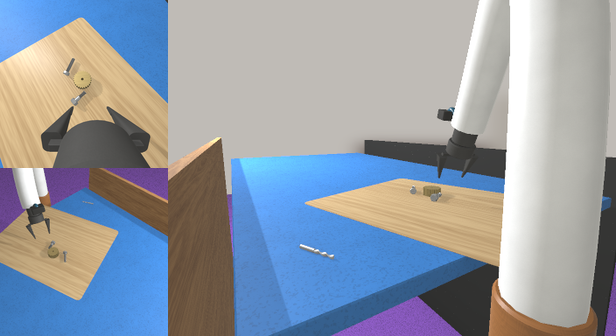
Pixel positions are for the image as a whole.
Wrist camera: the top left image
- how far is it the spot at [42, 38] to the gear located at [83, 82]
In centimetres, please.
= 23.7
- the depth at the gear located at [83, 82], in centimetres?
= 19.6
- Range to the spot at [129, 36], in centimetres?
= 25.4
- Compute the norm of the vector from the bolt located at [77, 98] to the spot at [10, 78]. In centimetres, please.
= 23.1
